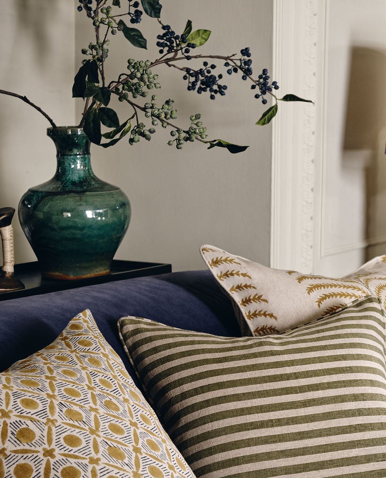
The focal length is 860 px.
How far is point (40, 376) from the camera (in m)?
1.181
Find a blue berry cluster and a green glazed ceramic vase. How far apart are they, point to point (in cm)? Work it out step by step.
Blue berry cluster: at (204, 80), depth ≈ 187.6 cm
Green glazed ceramic vase: at (75, 213), depth ≈ 177.8 cm
Difference across the image ≈ 39.7 cm
Depth difference = 187.6 − 177.8 = 9.8 cm
Distance = √(difference across the image² + depth difference²) = √(39.7² + 9.8²) = 40.9 cm
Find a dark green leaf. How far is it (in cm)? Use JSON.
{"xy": [227, 145], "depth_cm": 184.5}
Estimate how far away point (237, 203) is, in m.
2.052
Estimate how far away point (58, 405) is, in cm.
115.4
